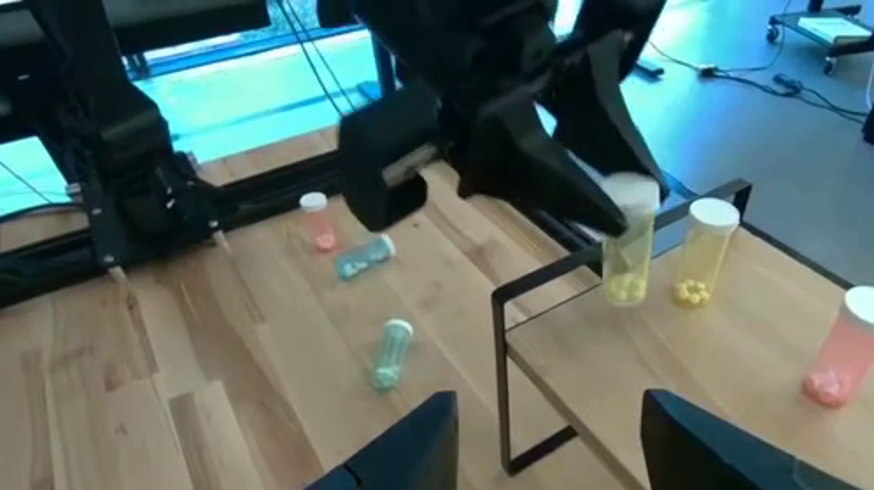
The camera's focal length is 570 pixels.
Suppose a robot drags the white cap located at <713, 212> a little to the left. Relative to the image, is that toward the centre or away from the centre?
toward the centre
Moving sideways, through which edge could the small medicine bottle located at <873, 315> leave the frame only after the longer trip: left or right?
left
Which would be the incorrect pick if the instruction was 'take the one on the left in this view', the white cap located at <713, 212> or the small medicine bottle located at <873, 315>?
the small medicine bottle
